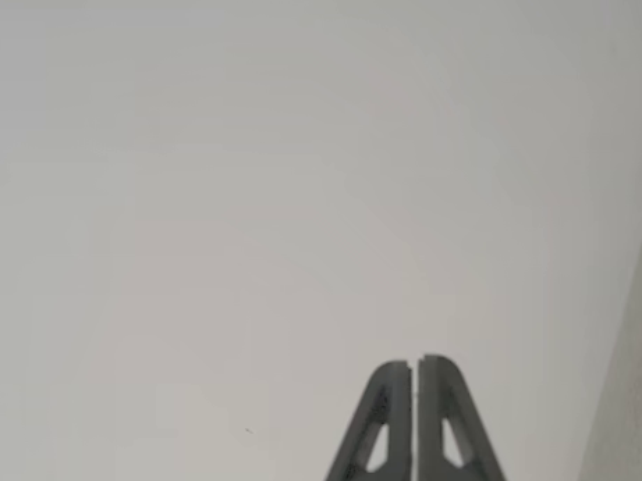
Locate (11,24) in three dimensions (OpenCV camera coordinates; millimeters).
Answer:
(-231, -162, 570)

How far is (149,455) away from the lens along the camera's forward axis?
68.4 cm

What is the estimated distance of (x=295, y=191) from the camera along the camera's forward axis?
1.980ft

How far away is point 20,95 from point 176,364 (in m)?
0.26

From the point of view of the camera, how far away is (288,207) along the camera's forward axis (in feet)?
1.99

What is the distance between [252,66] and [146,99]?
88 millimetres

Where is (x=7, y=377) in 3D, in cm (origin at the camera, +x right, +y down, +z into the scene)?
(-28.5, 12.7, 66.0)

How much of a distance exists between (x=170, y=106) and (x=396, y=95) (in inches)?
7.16

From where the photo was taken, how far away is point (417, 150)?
0.58 m

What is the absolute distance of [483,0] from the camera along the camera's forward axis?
0.56 m

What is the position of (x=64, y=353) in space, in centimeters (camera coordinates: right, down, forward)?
(-23.1, 10.4, 65.2)

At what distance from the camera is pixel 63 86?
0.58m

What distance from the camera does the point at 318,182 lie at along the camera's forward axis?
59.8cm

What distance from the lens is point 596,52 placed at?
0.56 meters

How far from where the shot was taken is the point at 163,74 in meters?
0.58
